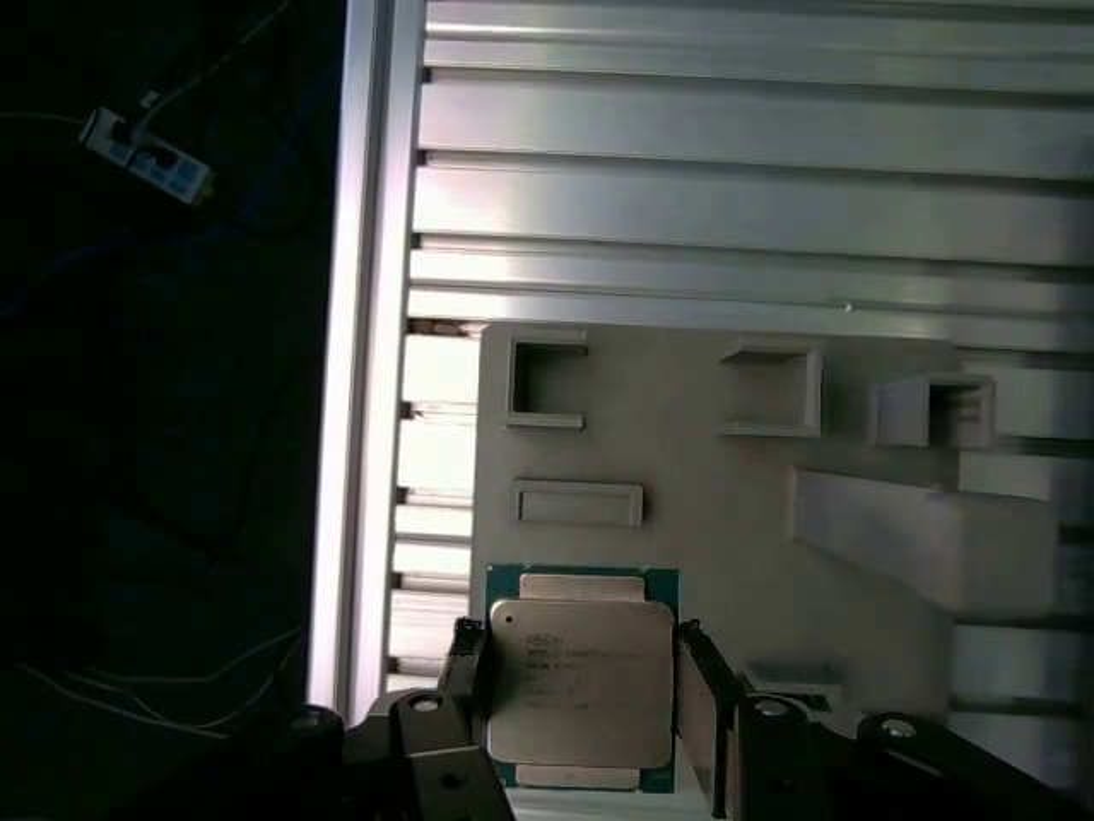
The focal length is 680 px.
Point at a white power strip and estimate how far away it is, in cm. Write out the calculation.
Location: (183, 178)
Edges: (88, 123), (210, 193)
Apparent span = √((210 − 88)² + (193 − 123)²) = 141 px
Real span ≈ 24.8 cm
Depth = focal length × real span / apparent span = 680 × 24.8 / 141 = 119.6 cm
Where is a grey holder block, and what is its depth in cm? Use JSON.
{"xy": [954, 402], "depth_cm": 28.0}
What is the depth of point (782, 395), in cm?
29.8
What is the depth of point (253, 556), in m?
1.170
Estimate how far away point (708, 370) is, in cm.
30.6
